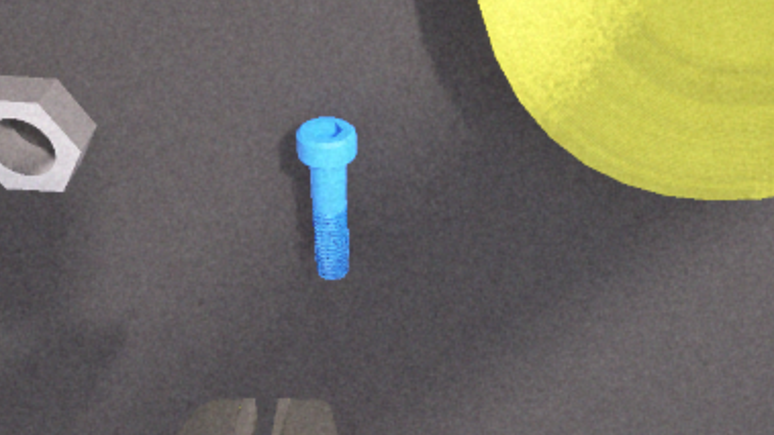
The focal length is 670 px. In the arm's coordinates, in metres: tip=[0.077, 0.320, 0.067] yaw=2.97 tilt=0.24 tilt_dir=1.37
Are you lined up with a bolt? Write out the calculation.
Bolt: at (329, 188)
Going straight down, the gripper lands at: (319, 68)
Error right in the image ~ 0.002 m
Error up in the image ~ -0.028 m
Image right, in the arm's axes = (cos(yaw), sin(yaw)) = (cos(2.97), sin(2.97)) = (-0.985, 0.171)
Image up, in the arm's axes = (-sin(yaw), cos(yaw)) = (-0.171, -0.985)
Move = error right * image right + error up * image up = 0.002 * (-0.985, 0.171) + (-0.028) * (-0.171, -0.985) = (0.003, 0.028) m
Target = tip + move = (0.077, 0.320) + (0.003, 0.028) = (0.080, 0.348) m
Distance to move = sqrt(0.003**2 + 0.028**2) = 0.028 m
Lined up (within 0.02 m)? 0.028 >= 0.02, so no
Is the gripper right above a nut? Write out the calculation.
Nut: at (17, 152)
Going straight down, the gripper lands at: (319, 68)
Error right in the image ~ -0.082 m
Error up in the image ~ -0.020 m
Image right, in the arm's axes = (cos(yaw), sin(yaw)) = (cos(2.97), sin(2.97)) = (-0.985, 0.171)
Image up, in the arm's axes = (-sin(yaw), cos(yaw)) = (-0.171, -0.985)
Move = error right * image right + error up * image up = -0.082 * (-0.985, 0.171) + (-0.020) * (-0.171, -0.985) = (0.084, 0.006) m
Target = tip + move = (0.077, 0.320) + (0.084, 0.006) = (0.161, 0.326) m
Distance to move = sqrt(0.084**2 + 0.006**2) = 0.084 m
Lined up (within 0.02 m)? 0.084 >= 0.02, so no
